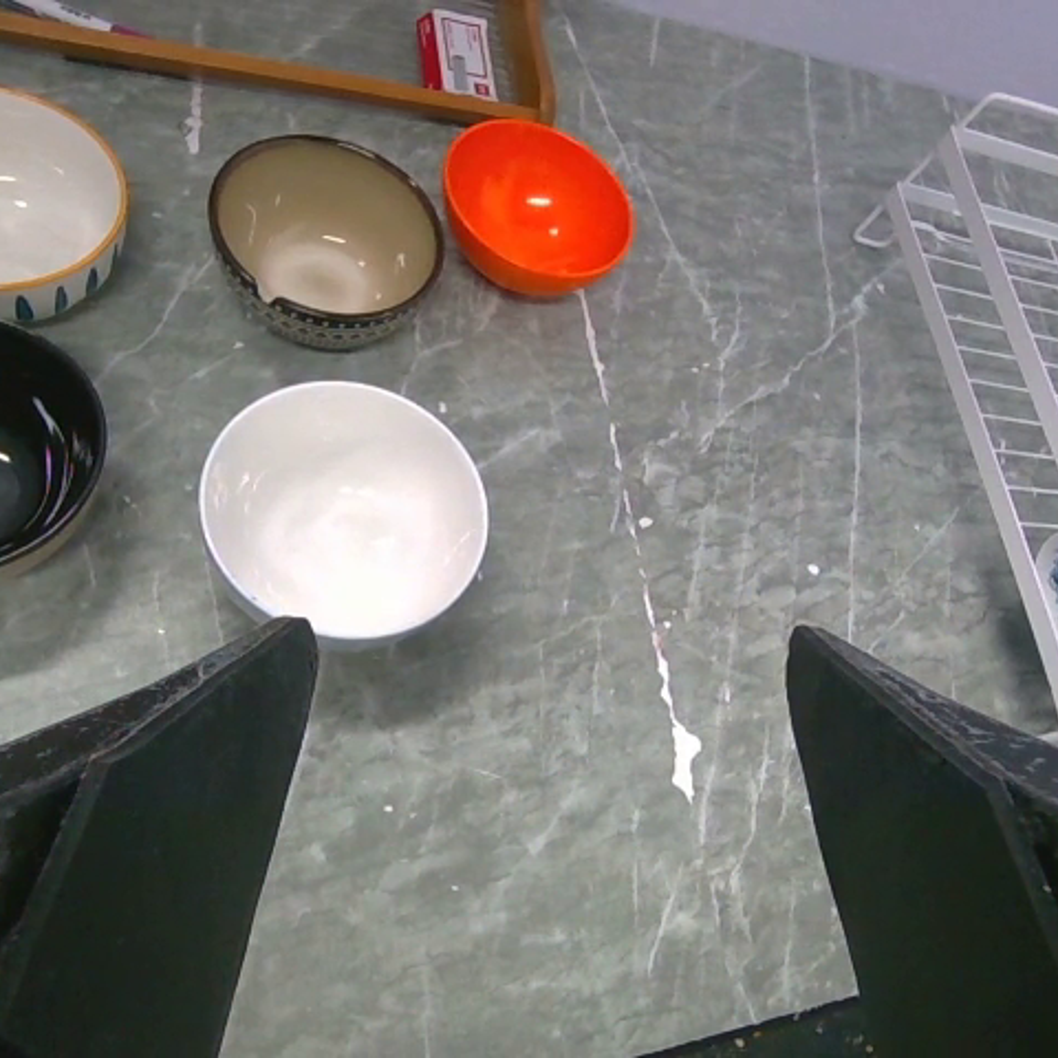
Should the operator aim the camera further left or right to frame the tan bowl @ column 325, row 232 in the middle? Answer: left
If the left and right halves of the photo were swapped, would the white bowl @ column 344, row 512 end up in the left half? Answer: no
Would someone who claims the tan bowl @ column 325, row 232 lies right of the image centre be mistaken? Answer: yes
